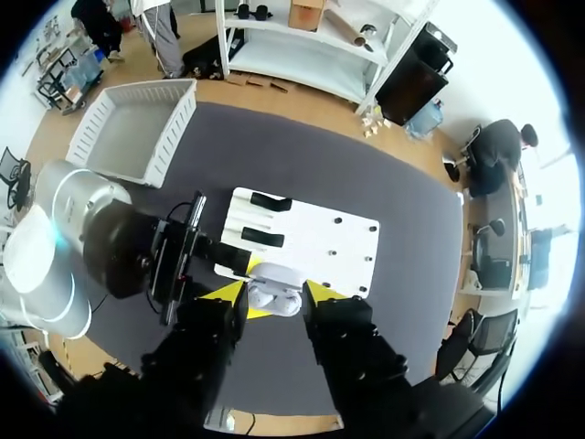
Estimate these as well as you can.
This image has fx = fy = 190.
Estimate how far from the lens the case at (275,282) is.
Roughly 0.141 meters.

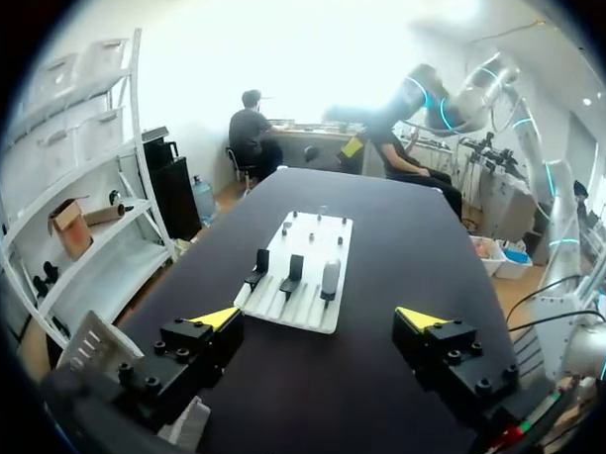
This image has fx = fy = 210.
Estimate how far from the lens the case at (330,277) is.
Roughly 0.277 meters.

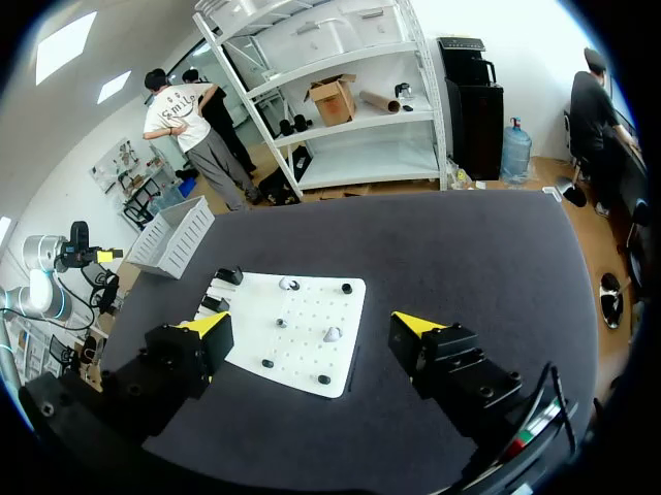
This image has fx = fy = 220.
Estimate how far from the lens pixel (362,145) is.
Roughly 1.780 meters.

